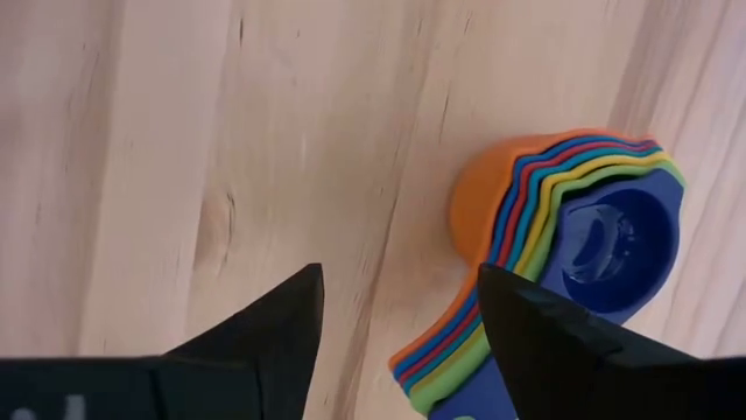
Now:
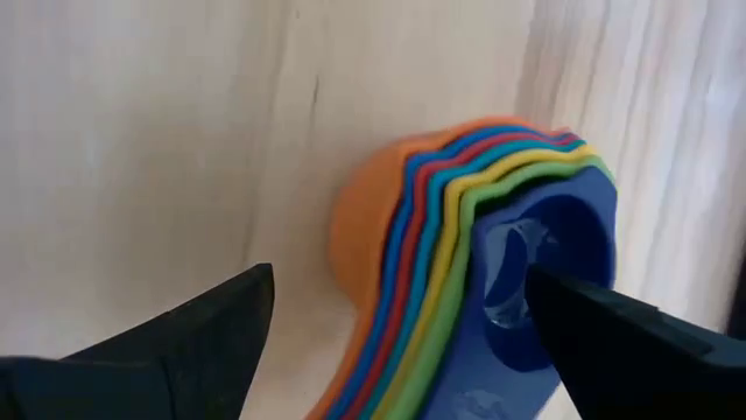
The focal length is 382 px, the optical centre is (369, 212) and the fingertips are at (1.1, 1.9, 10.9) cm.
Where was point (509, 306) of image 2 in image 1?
[588, 266]
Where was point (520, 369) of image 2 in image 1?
[596, 309]
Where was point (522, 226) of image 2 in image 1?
[600, 210]
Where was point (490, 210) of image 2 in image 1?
[573, 198]
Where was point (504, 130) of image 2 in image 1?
[593, 139]
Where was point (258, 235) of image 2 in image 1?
[399, 205]
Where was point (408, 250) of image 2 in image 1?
[512, 221]
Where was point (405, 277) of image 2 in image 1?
[508, 241]
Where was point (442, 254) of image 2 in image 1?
[536, 226]
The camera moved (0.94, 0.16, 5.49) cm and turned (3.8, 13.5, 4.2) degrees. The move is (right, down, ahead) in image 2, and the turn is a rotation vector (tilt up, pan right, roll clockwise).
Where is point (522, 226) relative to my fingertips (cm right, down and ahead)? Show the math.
In image 1: (600, 210)
Lens distortion: small
Corrected for the turn = (600, 210) rotated by (-3.8, -13.5, -4.2) degrees = (491, 222)
Shift in x = 491 − 522 = -31 px
Pixels from centre = 491 − 369 = 122 px
Depth = (focal length × move right − pixels from centre × move ahead) / shift = (382 × 0.94 − 122 × 5.49) / (-31) = (359.08 − 669.78) / (-31) = -310.7 / (-31) = 10.0 cm
Right of the camera = (x − centre x) × depth / focal length = (522 − 369) × 10.0 / 382 = 4.0 cm
Down from the camera = (y − centre y) × depth / focal length = (226 − 212) × 10.0 / 382 = 0.4 cm
From the fingertips = (right, down, depth) − fingertips = (4.0, 0.4, 10.0) − (1.1, 1.9, 10.9) = (2.9, -1.5, -0.9) cm
Between the fingers? maybe
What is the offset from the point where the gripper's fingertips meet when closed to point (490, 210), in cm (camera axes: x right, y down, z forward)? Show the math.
In image 1: (573, 198)
Lens distortion: small, but there's too little parallax to triangulate reliably
Depth ≈ 9.3 cm
Right of the camera = (x − centre x) × depth / focal length = (490 − 369) × 9.3 / 382 = 2.9 cm
Down from the camera = (y − centre y) × depth / focal length = (210 − 212) × 9.3 / 382 = 0.0 cm
From the fingertips = (right, down, depth) − fingertips = (2.9, 0.0, 9.3) − (1.1, 1.9, 10.9) = (1.8, -1.9, -1.6) cm
Between the fingers? no
